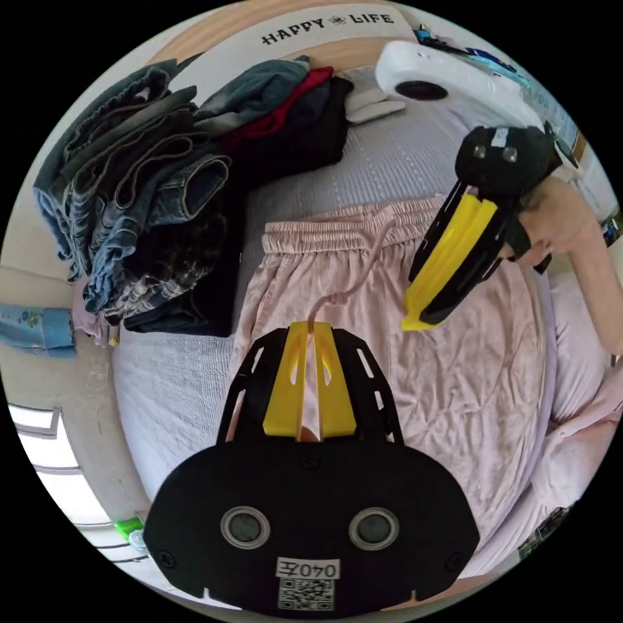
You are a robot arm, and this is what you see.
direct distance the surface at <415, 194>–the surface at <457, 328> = 0.205 meters
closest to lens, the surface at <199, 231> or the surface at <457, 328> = the surface at <457, 328>
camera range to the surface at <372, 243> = 0.218 meters
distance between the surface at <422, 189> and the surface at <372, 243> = 0.136 meters
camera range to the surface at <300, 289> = 0.250 meters
